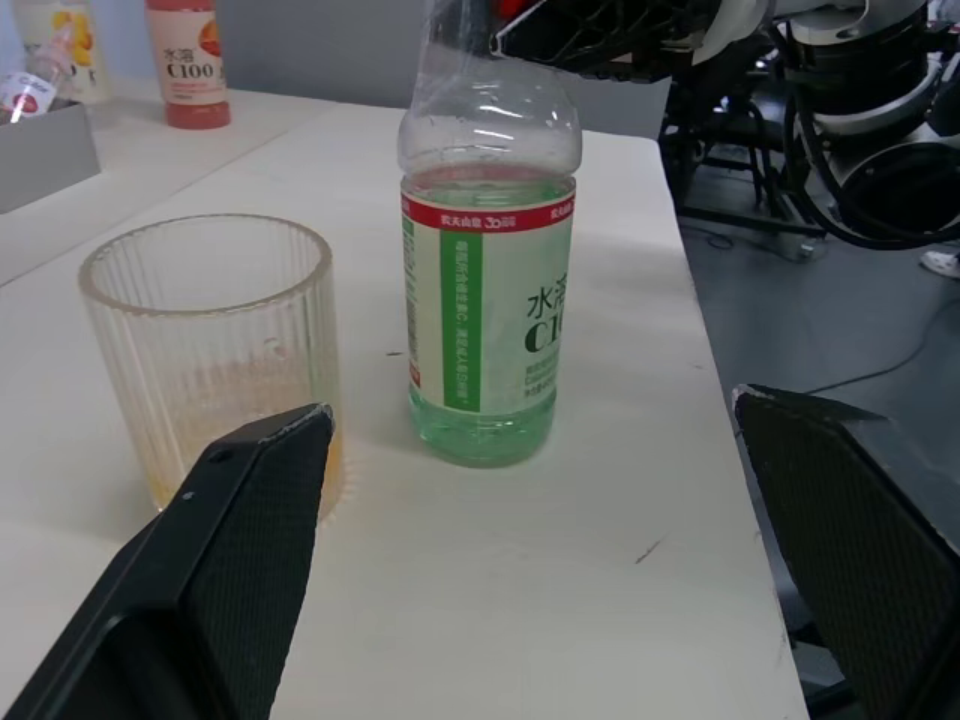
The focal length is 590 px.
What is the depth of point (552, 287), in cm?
20.6
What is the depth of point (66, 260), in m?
0.360
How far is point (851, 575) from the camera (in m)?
0.071
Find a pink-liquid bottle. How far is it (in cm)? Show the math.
Location: (185, 33)
Edge pixels: (158, 67), (220, 58)
Span in pixels = sqrt((220 - 158)**2 + (67 - 58)**2) = 63 px
True span ~ 5.9 cm
Distance from the camera = focal length * true span / span in pixels = 590 * 5.9 / 63 = 55.3 cm
